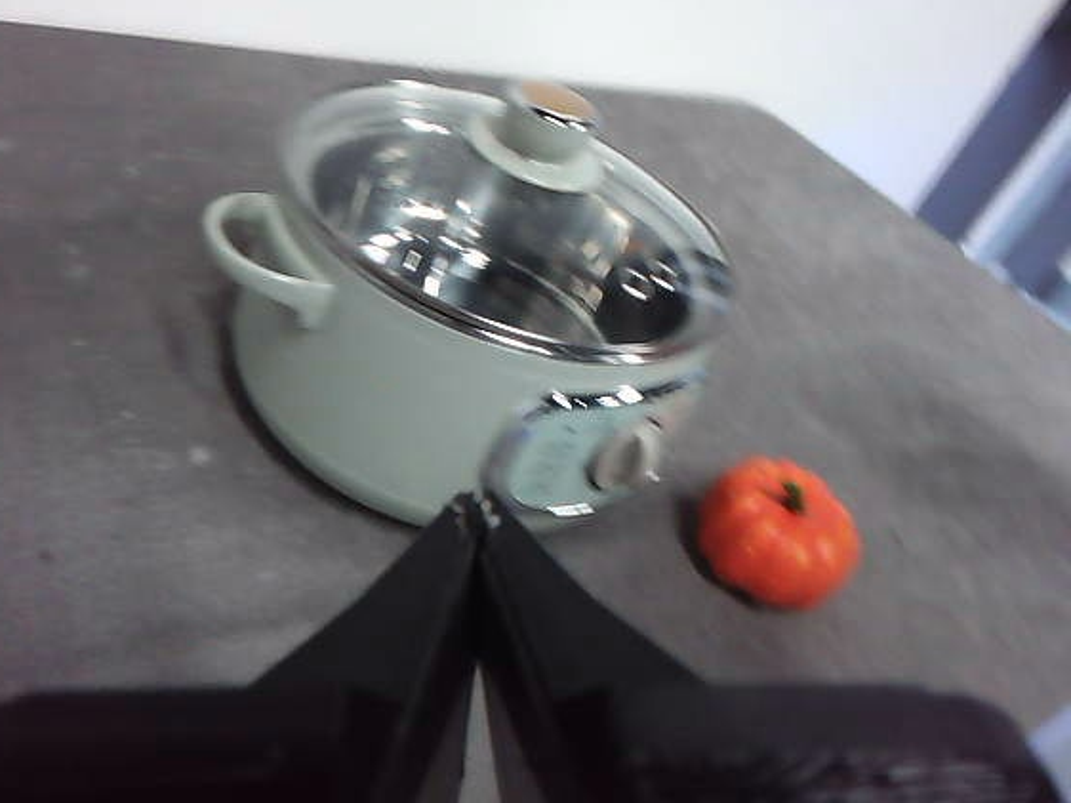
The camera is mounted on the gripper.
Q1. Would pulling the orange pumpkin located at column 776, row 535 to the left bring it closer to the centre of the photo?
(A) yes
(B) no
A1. (A) yes

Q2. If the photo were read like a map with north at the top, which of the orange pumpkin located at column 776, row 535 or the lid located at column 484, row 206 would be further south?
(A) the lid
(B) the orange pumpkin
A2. (B) the orange pumpkin

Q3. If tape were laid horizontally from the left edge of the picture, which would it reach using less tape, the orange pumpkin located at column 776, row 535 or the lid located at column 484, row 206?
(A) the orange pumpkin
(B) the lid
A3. (B) the lid

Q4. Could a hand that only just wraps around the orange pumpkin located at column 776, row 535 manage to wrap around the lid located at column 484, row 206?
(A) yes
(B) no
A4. (B) no

